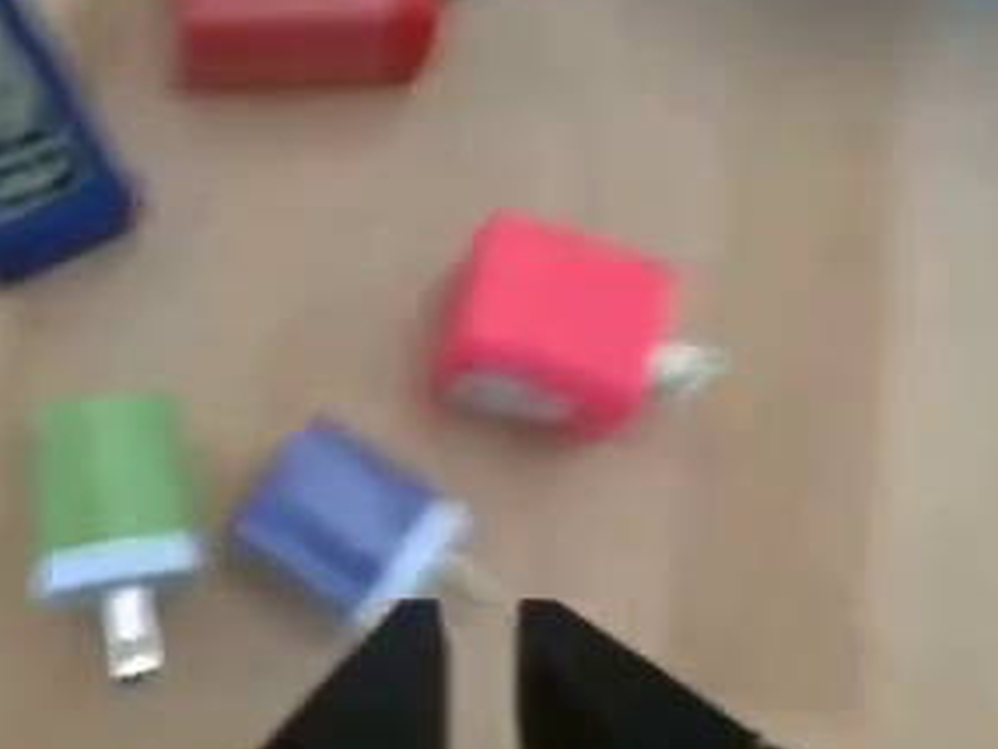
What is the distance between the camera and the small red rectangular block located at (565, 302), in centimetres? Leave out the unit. 22.3
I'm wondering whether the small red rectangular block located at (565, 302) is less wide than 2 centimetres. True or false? false
